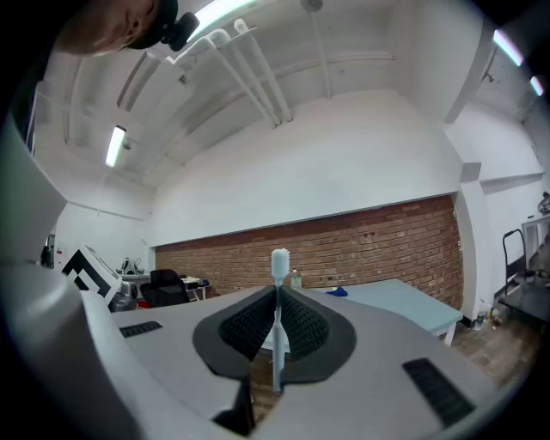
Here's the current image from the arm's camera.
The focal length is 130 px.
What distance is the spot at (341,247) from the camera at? 1.16 m.
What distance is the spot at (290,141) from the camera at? 1.44 m.
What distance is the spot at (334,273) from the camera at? 1.14 m.
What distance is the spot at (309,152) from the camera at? 1.31 m.
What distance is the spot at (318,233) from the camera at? 1.27 m.
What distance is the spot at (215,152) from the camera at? 2.02 m.
